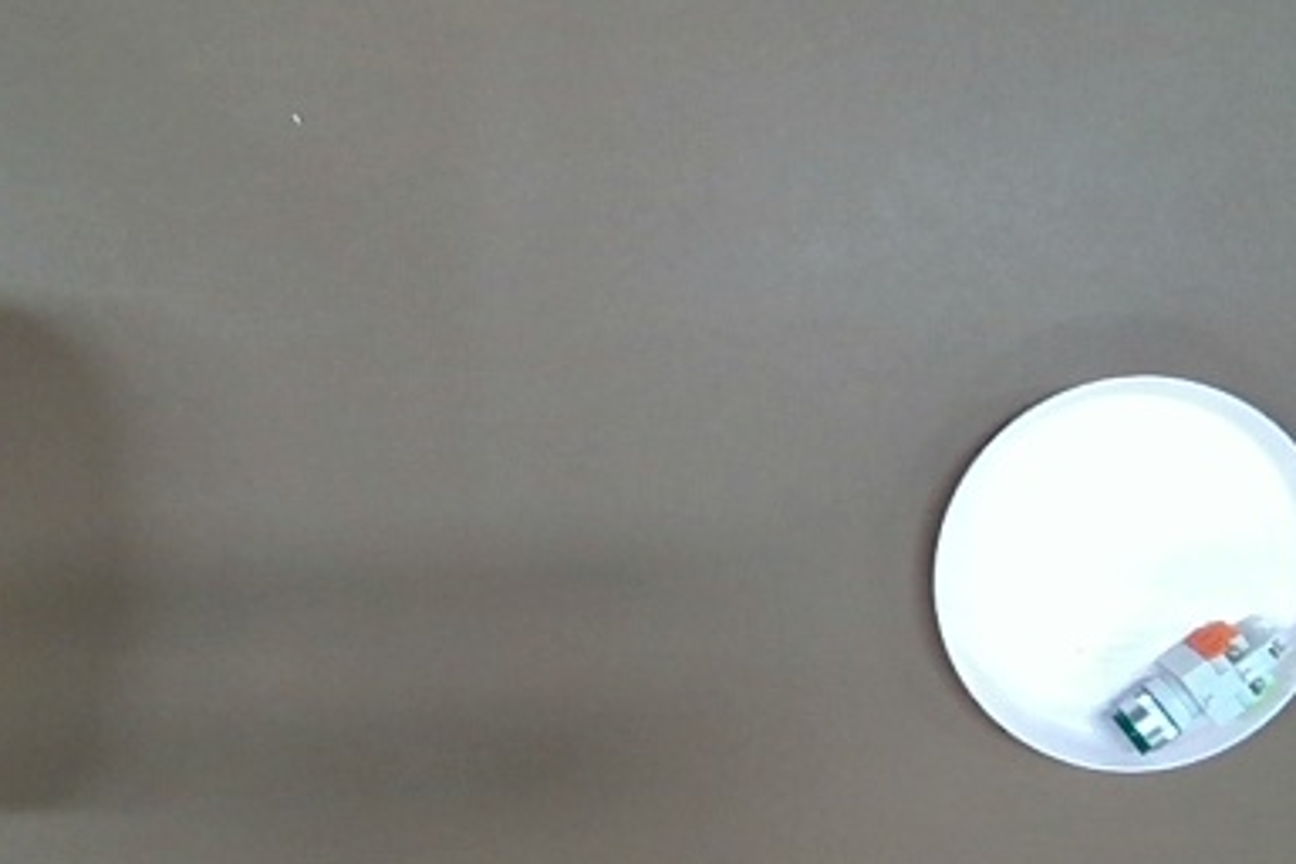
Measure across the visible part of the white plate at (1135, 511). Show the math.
Real span ≈ 18.3 cm
Opposite edges: (1137, 379), (1137, 771)
Span in pixels = 771 - 379 = 392 px
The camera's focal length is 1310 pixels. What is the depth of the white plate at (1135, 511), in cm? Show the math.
Distance from the camera = focal length · real span / span in pixels = 1310 · 18.3 / 392 = 61.2 cm
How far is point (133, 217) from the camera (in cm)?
62.3
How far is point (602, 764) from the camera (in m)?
0.644
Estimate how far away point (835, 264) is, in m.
0.607
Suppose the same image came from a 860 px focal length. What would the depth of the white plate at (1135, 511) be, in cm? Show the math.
Distance from the camera = focal length · real span / span in pixels = 860 · 18.3 / 392 = 40.1 cm
